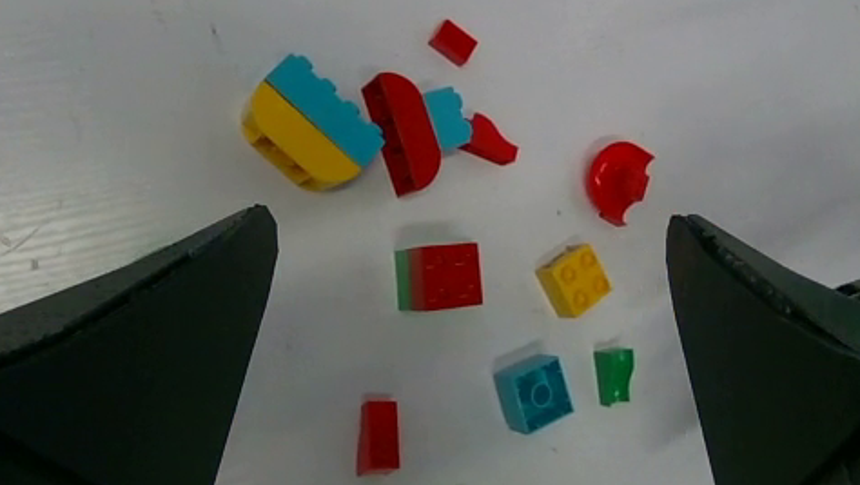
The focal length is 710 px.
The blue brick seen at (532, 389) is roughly 1.5 in across.
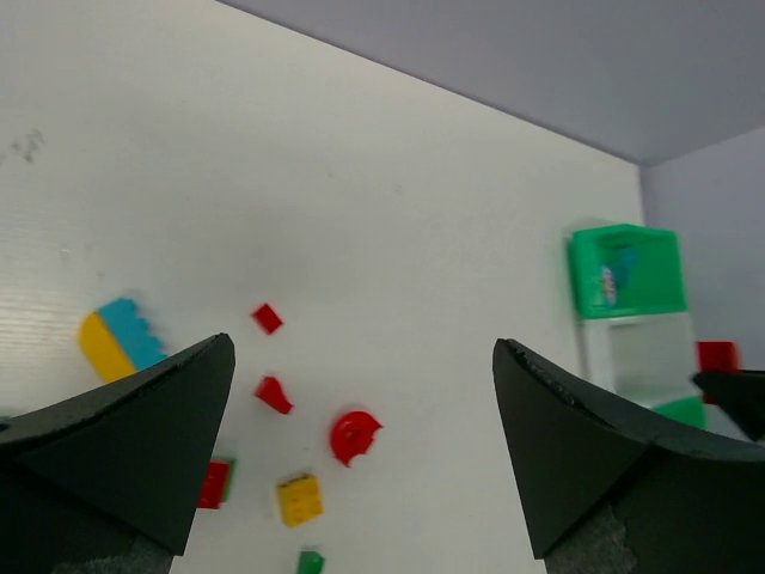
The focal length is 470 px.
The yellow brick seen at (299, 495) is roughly 1.4 in across.
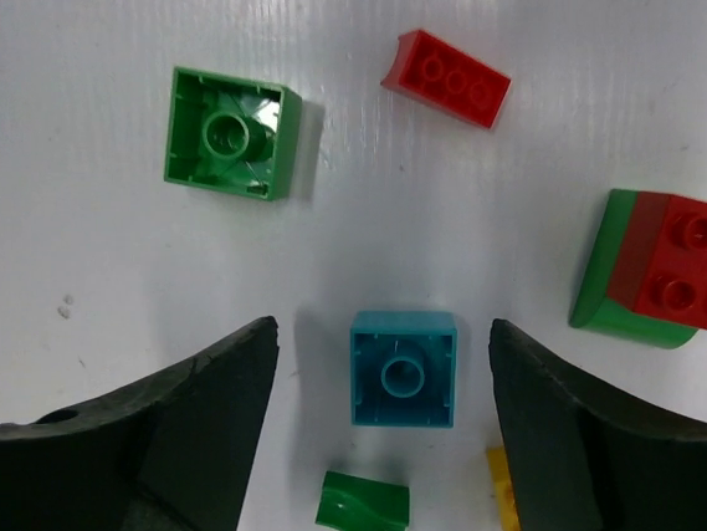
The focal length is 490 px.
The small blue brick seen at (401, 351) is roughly 1.2 in across.
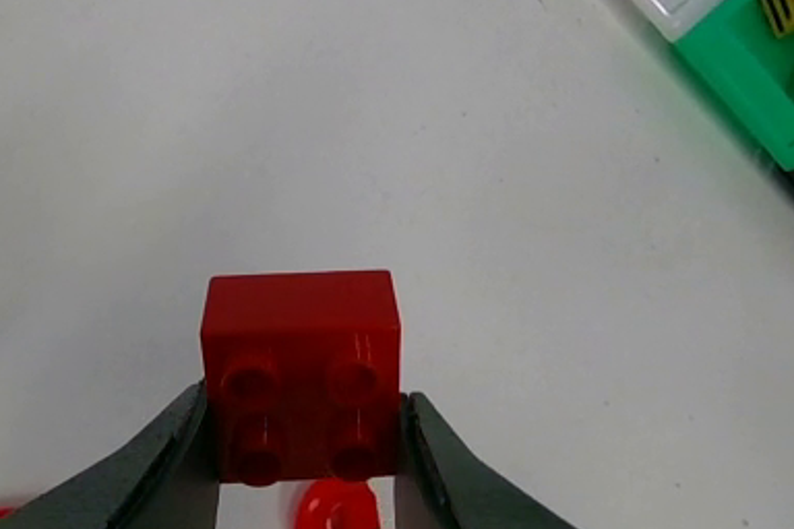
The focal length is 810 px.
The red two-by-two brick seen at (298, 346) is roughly 1.2 in across.
